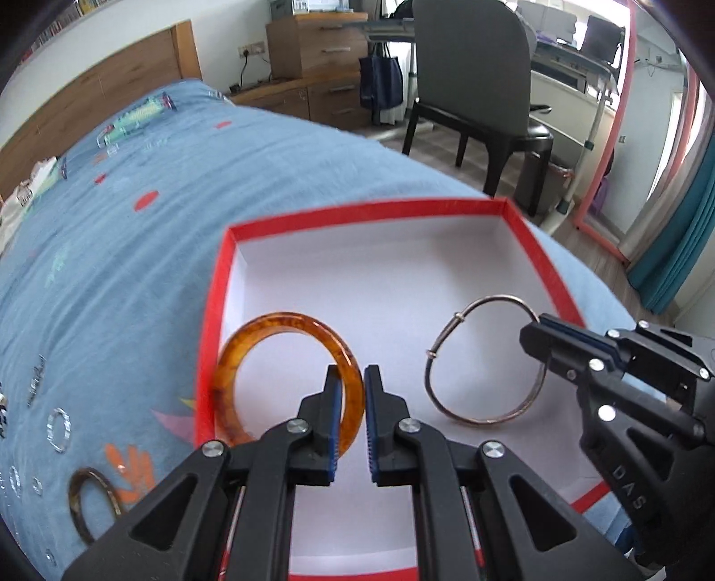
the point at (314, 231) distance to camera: 18.5cm
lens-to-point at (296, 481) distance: 6.6cm
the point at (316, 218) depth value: 17.7cm
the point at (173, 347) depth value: 16.0cm
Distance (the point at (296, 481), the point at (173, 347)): 14.6cm
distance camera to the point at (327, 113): 136.4cm
